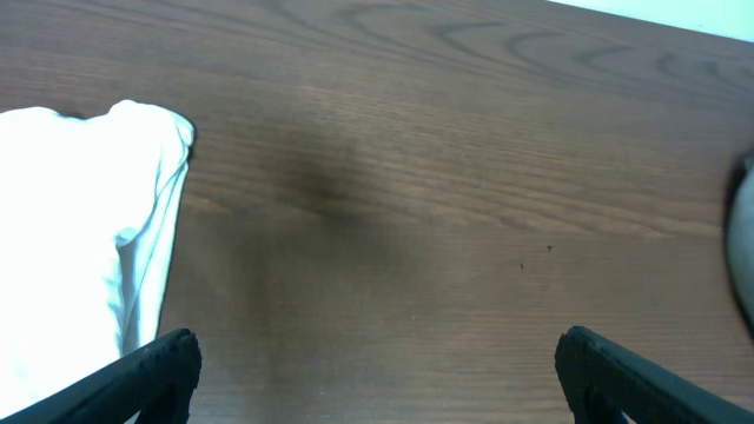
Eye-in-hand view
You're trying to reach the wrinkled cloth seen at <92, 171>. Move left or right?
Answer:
left
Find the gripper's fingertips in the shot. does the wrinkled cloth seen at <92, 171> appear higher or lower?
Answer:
higher
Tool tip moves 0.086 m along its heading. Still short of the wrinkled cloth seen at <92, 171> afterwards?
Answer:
yes
